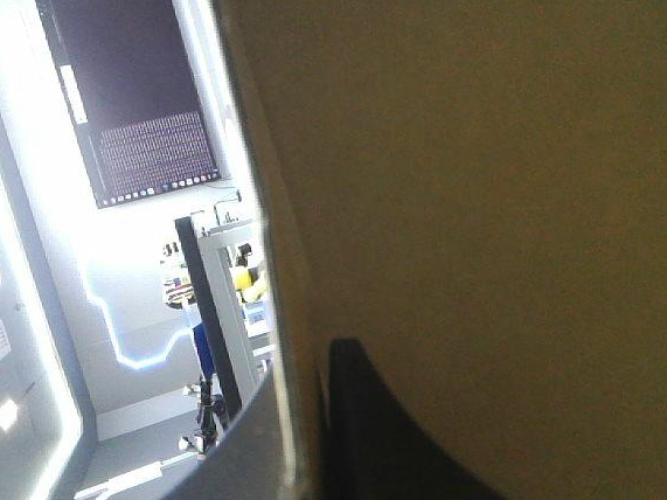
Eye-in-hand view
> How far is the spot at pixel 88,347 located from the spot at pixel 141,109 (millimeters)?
Measured in 3D, the distance from the spot at pixel 88,347 to the spot at pixel 141,109 is 2020 millimeters.
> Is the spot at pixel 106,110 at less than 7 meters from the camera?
Yes
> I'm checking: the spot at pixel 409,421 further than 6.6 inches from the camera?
No
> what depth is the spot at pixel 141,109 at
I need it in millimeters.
Measured from the camera, the spot at pixel 141,109 is 3250 millimeters away.
